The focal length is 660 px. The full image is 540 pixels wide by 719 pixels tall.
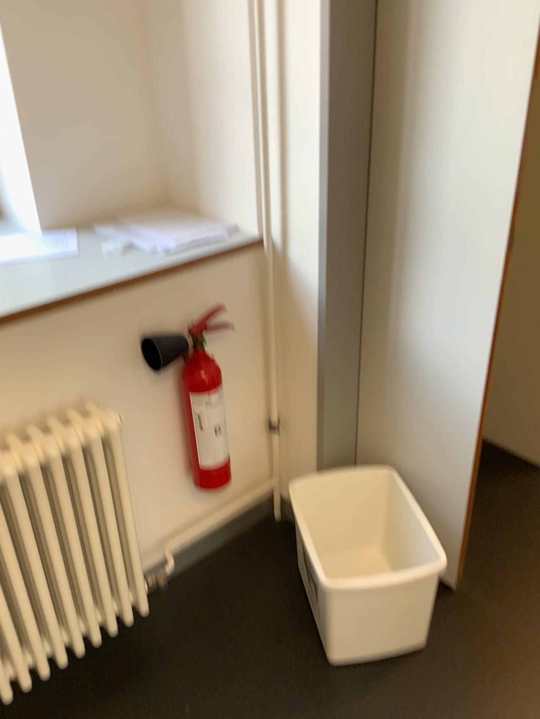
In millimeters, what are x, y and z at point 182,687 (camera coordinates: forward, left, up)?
(1645, 220, -824)

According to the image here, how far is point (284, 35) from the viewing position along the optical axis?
59.1 inches

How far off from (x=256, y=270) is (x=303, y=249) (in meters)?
0.18

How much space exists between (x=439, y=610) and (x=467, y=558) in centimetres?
22

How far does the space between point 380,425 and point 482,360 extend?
1.43ft

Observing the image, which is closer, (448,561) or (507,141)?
(507,141)

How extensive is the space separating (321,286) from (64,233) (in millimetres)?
739

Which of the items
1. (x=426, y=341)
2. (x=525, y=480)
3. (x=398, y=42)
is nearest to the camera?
(x=398, y=42)

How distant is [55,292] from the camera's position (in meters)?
1.45

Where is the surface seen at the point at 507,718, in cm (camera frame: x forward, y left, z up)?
(155, -56, -85)

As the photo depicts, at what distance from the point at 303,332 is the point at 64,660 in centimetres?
105

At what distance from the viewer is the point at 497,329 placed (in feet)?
7.41

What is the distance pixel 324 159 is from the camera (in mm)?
1523

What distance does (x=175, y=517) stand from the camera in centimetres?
195

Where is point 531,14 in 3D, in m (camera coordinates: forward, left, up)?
(1.23, -0.49, 0.65)

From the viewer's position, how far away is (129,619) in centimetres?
176

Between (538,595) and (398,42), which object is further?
(538,595)

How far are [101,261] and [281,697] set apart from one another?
3.79 ft

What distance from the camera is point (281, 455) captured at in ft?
6.95

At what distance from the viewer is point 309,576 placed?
5.44ft

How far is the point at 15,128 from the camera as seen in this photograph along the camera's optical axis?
5.74ft

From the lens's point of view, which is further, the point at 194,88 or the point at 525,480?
the point at 525,480

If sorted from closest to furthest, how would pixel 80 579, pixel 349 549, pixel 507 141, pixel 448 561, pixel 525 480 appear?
1. pixel 507 141
2. pixel 80 579
3. pixel 448 561
4. pixel 349 549
5. pixel 525 480
